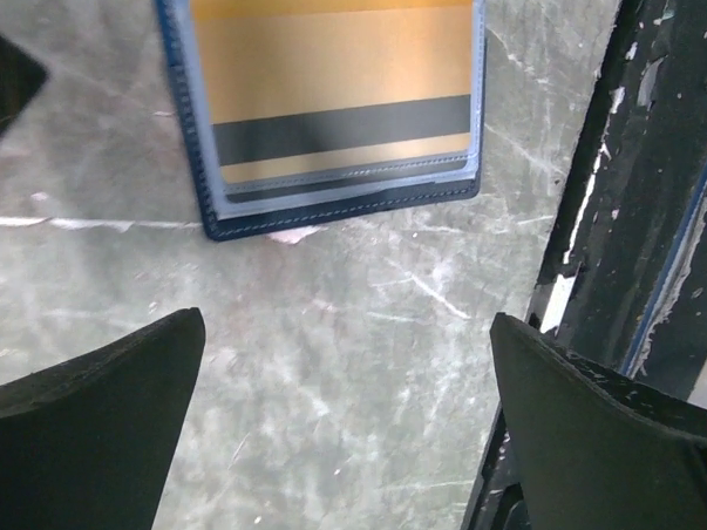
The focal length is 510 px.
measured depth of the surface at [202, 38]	14 cm
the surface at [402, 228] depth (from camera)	20 cm
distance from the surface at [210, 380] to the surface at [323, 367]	5 cm
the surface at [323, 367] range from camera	22 cm
